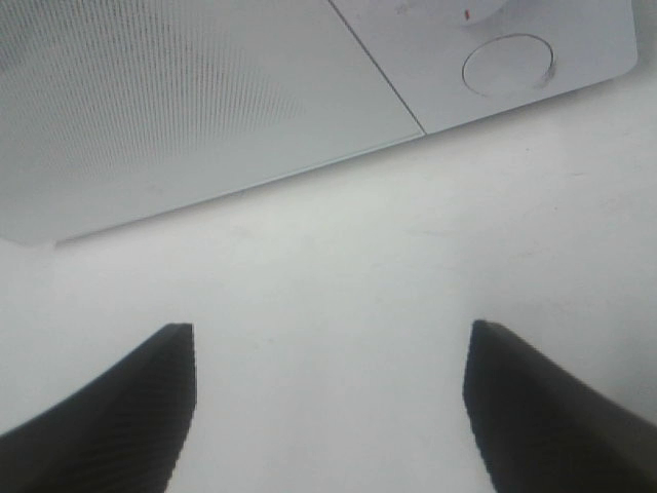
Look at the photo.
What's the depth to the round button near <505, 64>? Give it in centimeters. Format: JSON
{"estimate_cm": 19.7}

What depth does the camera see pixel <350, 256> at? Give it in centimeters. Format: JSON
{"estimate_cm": 26.8}

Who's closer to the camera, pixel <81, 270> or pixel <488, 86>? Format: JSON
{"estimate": "pixel <488, 86>"}

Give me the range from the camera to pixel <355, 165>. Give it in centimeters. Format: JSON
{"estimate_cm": 28.8}

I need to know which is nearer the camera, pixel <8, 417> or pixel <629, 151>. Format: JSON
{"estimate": "pixel <629, 151>"}

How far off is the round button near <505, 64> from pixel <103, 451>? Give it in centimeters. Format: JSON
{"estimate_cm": 18.4}

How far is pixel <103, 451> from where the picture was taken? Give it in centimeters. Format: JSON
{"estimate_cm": 7.5}

